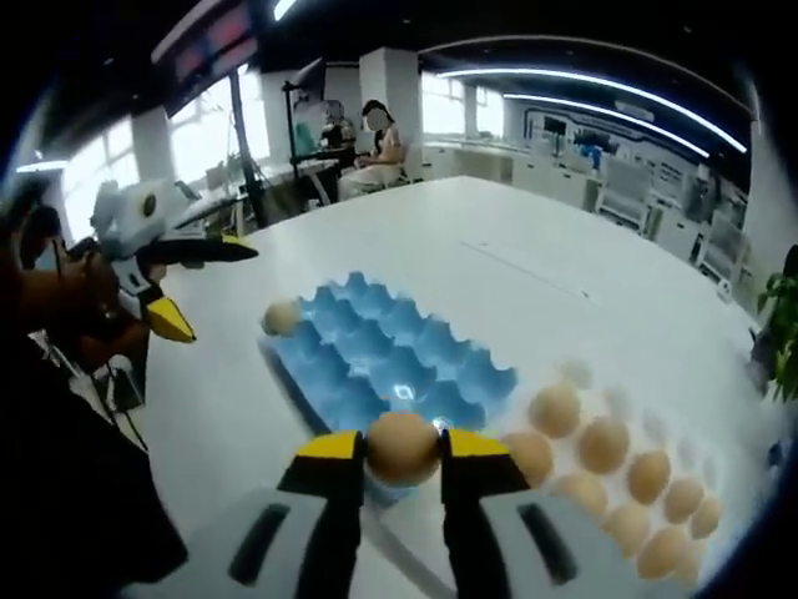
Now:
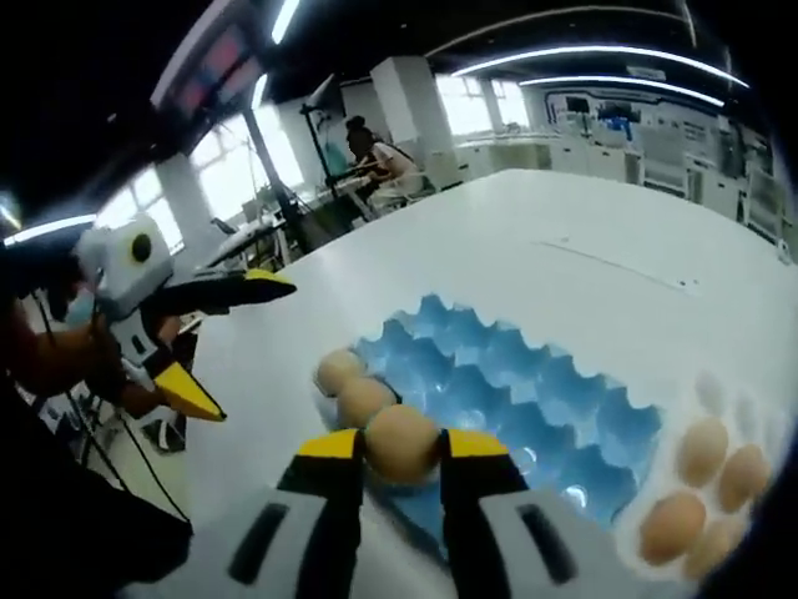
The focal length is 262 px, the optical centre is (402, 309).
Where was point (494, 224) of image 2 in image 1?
[430, 223]
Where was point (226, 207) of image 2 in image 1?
[190, 171]
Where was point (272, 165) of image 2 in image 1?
[245, 136]
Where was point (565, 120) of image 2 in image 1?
[540, 138]
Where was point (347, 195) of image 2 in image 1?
[307, 176]
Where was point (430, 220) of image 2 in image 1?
[377, 212]
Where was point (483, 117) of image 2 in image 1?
[458, 121]
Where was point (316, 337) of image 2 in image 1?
[265, 297]
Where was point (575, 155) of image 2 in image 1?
[537, 172]
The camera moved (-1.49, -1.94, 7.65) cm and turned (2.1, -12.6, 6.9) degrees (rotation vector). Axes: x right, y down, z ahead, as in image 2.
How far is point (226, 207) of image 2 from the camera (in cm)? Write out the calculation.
In image 1: (190, 171)
Lens distortion: too large to triangulate
Estimated depth ≈ 312.5 cm
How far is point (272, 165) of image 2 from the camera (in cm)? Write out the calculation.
In image 1: (245, 136)
Lens distortion: too large to triangulate
Estimated depth ≈ 62.5 cm
